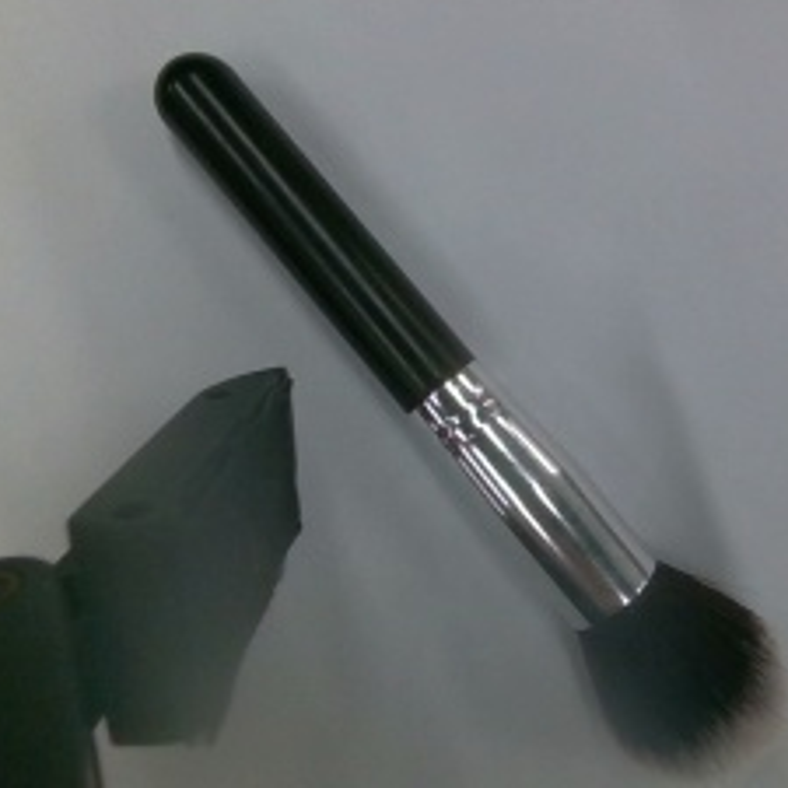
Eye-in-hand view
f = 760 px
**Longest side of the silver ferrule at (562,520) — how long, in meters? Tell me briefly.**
Physically, the silver ferrule at (562,520) is about 0.051 meters in length.

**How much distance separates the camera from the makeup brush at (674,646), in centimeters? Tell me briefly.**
Measured from the camera, the makeup brush at (674,646) is 13.2 centimeters away.

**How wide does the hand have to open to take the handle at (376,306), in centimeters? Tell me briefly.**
Width-wise, the handle at (376,306) comes in at 1.5 centimeters.

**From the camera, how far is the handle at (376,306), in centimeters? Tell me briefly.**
From where the picture was taken, the handle at (376,306) is about 13.9 centimeters away.

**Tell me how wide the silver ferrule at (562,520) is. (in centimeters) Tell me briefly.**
The breadth of the silver ferrule at (562,520) is about 1.6 centimeters.

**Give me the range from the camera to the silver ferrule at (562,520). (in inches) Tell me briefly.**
The distance between the lens and the silver ferrule at (562,520) is 5.4 inches.

